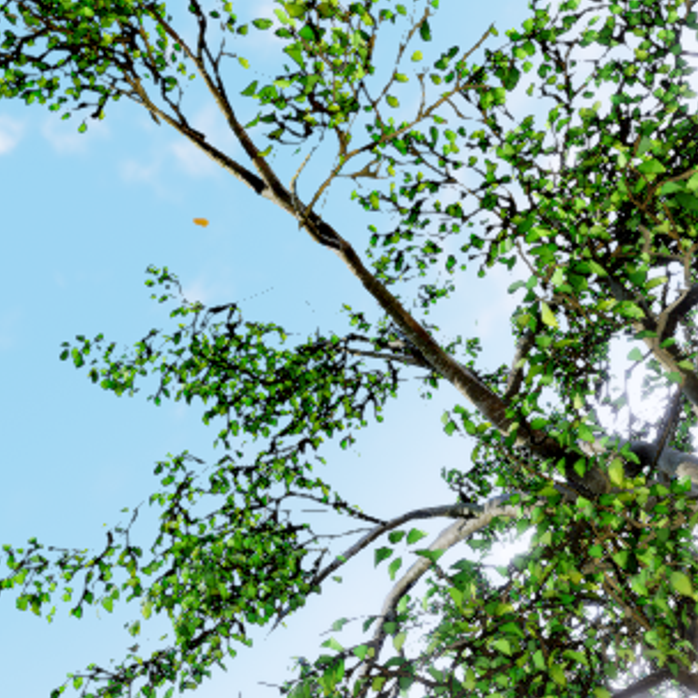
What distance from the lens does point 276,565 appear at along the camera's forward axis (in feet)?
29.1

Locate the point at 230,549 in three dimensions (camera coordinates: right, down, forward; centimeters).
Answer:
(-112, 176, 695)

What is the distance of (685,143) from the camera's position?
732 centimetres

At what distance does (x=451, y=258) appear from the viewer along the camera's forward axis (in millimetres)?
8477

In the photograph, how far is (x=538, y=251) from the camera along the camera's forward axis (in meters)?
3.74

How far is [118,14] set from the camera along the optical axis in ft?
16.8

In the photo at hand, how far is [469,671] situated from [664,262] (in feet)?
15.1

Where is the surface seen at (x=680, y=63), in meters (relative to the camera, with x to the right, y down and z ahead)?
(2.93, -2.61, 6.67)

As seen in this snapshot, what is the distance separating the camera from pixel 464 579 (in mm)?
3585

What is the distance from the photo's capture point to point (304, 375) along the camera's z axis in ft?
27.1

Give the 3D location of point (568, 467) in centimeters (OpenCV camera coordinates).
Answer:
(220, 113, 826)

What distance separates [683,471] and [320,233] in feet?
14.7

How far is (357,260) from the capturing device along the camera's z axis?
813 cm

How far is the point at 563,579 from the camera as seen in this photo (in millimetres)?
5326
